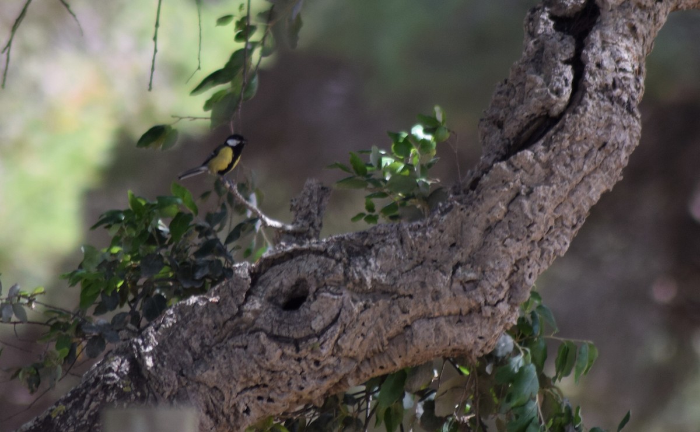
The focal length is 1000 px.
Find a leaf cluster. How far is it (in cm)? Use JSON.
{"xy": [398, 173], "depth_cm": 149.0}
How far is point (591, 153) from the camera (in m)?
1.326
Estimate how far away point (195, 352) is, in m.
1.310
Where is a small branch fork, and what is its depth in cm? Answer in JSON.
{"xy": [259, 213], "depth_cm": 148.7}
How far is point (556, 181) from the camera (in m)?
1.312
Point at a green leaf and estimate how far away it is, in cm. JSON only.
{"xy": [216, 79], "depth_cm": 148.4}
